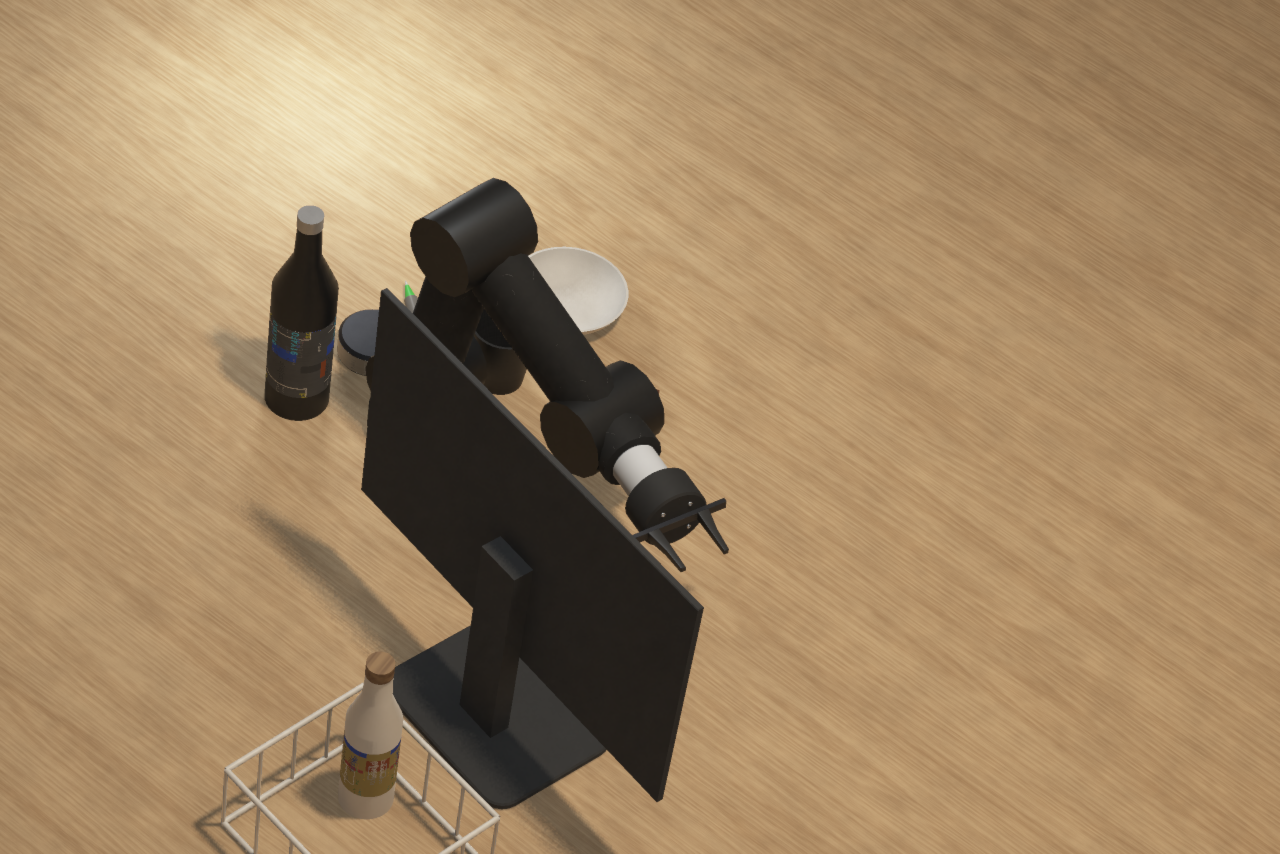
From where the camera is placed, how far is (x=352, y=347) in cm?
420.2

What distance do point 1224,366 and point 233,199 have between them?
1.240 metres

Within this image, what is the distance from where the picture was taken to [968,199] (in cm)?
455.4

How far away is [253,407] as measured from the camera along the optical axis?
13.671 ft

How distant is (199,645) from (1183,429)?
123.6 centimetres

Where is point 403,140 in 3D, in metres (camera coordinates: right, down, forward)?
(-0.298, -0.361, 4.499)

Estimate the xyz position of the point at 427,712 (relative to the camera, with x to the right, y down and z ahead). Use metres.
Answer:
(-0.232, 0.311, 3.888)

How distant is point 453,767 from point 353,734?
185 millimetres

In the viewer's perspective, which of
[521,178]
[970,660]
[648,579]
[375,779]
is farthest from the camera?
[521,178]

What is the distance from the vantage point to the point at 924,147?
4.609m

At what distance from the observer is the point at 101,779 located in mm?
3788

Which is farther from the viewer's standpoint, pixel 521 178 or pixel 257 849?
pixel 521 178

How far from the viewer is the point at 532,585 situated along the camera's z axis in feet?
12.164

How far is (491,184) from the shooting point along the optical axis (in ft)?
12.781

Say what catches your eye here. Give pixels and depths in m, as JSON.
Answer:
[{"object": "bottle", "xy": [302, 326], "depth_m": 4.043}]

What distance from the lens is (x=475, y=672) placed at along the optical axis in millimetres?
3836

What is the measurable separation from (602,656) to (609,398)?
40.0 cm

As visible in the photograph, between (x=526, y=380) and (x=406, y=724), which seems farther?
(x=526, y=380)
